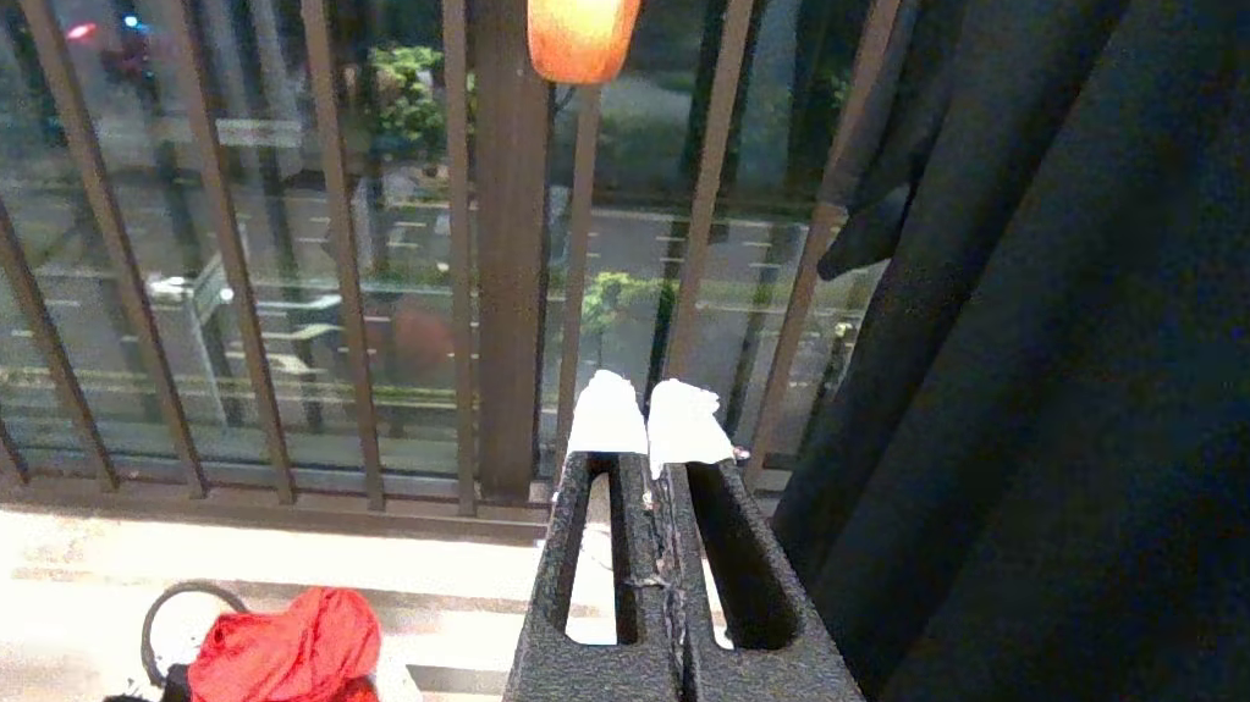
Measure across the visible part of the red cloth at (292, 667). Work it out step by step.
Real size ≈ 20.7 cm
Opposite edges: (189, 686), (378, 652)
Size in pixels = √((378 - 189)² + (686 - 652)²) = 192 px
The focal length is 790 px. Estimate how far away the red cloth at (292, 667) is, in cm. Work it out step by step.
Depth = focal length × real size / size in pixels = 790 × 20.7 / 192 = 85.2 cm
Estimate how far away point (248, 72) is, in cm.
79.3
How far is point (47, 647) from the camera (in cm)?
128.4
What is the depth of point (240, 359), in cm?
105.0
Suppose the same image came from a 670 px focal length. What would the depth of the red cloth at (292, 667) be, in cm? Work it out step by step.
Depth = focal length × real size / size in pixels = 670 × 20.7 / 192 = 72.2 cm
